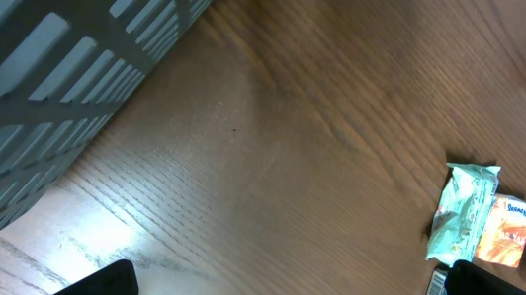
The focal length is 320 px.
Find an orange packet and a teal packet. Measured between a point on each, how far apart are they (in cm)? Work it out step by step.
Orange packet: at (505, 233), depth ≈ 34.9 cm
Teal packet: at (462, 214), depth ≈ 33.2 cm
Difference across the image ≈ 6.2 cm
Depth difference = 34.9 − 33.2 = 1.7 cm
Total distance = √(difference across the image² + depth difference²) = √(6.2² + 1.7²) = 6.4 cm
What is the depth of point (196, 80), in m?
0.283
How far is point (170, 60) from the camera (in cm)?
27.7
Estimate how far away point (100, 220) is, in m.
0.279
